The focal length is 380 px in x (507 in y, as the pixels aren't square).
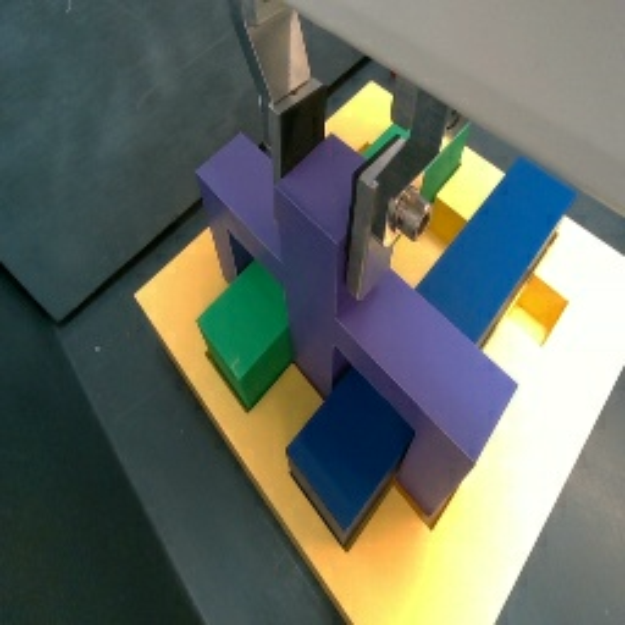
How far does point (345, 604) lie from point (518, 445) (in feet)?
0.344

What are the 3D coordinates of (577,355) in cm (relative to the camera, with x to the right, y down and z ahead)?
(15.2, 1.7, 21.1)

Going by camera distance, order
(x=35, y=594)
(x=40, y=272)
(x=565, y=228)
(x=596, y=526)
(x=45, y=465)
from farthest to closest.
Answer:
(x=40, y=272) > (x=565, y=228) > (x=596, y=526) > (x=45, y=465) > (x=35, y=594)

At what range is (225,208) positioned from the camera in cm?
18.2

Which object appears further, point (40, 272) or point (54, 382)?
point (40, 272)

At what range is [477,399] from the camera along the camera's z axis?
0.136 metres

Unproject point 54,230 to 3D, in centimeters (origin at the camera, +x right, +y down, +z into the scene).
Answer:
(-19.0, -4.8, 28.8)

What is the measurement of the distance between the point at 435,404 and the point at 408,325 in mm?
26

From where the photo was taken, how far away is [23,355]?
0.798 ft

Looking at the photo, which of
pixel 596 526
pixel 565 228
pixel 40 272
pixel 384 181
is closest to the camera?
pixel 384 181

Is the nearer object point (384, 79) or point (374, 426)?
point (374, 426)

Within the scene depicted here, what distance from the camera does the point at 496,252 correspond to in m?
0.210

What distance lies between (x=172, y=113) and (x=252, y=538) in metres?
0.261

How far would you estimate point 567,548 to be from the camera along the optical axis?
0.717 feet

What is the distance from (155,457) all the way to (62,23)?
0.818ft

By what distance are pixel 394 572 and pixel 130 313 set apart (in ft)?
0.783

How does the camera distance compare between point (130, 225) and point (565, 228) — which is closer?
point (565, 228)

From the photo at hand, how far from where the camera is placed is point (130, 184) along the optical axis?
1.021ft

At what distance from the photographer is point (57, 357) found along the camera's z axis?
0.277 m

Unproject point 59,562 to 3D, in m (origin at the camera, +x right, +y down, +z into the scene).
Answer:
(-0.107, 0.081, 0.166)

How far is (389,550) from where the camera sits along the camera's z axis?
0.579 feet

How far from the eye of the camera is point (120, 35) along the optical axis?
30.0 cm

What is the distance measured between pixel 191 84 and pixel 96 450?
23.4 centimetres
